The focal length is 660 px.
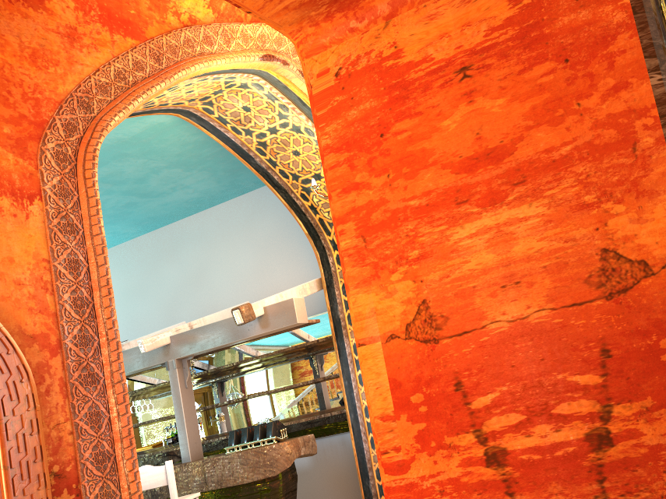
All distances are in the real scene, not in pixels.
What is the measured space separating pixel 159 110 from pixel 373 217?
15.2 ft

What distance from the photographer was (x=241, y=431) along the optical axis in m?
7.20

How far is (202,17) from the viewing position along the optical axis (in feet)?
17.6

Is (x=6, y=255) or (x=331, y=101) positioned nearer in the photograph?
(x=331, y=101)

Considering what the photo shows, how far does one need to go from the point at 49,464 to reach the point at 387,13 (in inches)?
107

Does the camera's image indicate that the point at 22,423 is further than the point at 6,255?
No

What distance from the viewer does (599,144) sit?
5.68 feet

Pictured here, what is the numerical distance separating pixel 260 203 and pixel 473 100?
726 centimetres

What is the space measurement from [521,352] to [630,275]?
0.38m

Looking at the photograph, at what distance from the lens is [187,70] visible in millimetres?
5008

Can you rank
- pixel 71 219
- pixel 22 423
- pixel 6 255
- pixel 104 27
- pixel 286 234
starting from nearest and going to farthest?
pixel 22 423 < pixel 6 255 < pixel 71 219 < pixel 104 27 < pixel 286 234

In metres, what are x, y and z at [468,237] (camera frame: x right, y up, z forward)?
(0.40, 0.04, 1.94)

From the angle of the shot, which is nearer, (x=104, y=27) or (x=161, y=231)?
(x=104, y=27)

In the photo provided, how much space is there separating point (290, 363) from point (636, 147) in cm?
719

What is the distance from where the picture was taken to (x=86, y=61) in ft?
14.6

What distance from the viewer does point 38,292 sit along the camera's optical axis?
378 centimetres

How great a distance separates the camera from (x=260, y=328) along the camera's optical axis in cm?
694

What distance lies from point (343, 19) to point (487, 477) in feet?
4.97

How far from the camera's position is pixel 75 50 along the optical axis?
4422mm

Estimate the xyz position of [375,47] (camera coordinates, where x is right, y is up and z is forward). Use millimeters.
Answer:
(130, 645, 2186)

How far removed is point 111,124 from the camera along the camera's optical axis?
4347 mm

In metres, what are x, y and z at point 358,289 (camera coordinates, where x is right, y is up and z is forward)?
(0.08, -0.13, 2.16)

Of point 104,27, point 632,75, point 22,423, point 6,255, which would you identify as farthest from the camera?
point 104,27
